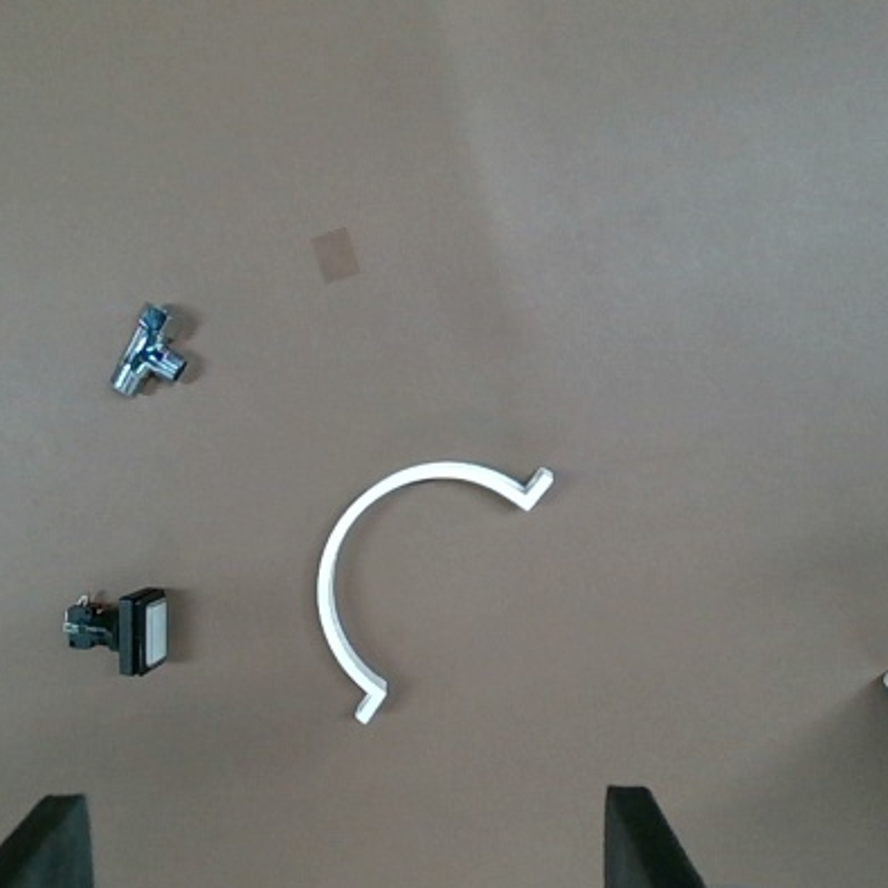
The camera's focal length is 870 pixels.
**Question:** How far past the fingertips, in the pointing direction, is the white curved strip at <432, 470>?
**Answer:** 387 mm.

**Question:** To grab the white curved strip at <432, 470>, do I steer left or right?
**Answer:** Right.

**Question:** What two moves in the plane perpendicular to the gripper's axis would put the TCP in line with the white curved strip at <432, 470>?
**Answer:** 26 mm right / 34 mm up.

